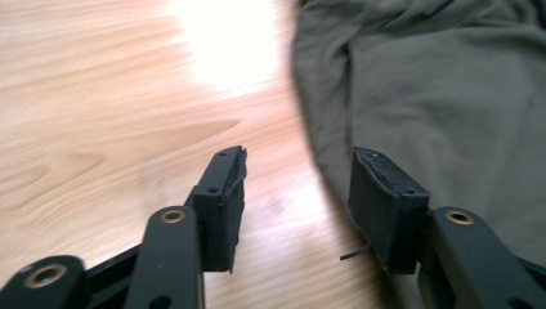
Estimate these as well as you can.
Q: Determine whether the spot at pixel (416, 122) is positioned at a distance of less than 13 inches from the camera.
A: Yep
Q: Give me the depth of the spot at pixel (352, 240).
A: The camera is 5.3 inches from the spot at pixel (352, 240).
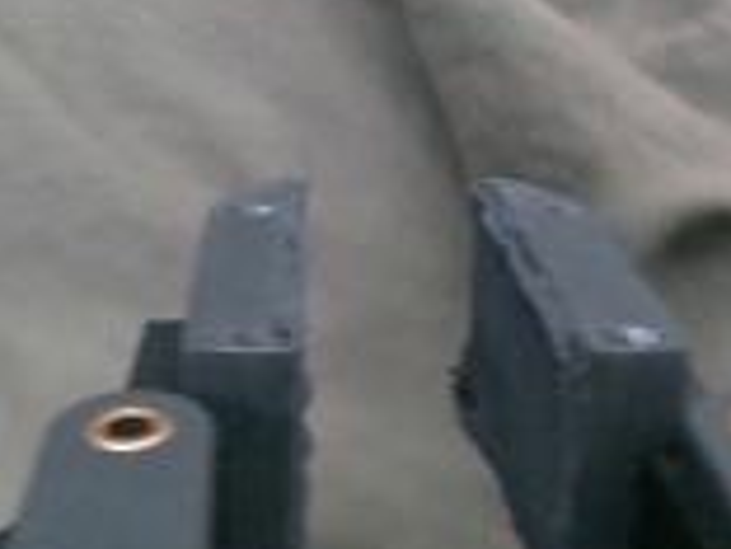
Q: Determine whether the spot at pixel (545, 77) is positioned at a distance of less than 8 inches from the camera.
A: Yep
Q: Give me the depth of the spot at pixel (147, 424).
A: The camera is 2.9 inches from the spot at pixel (147, 424).
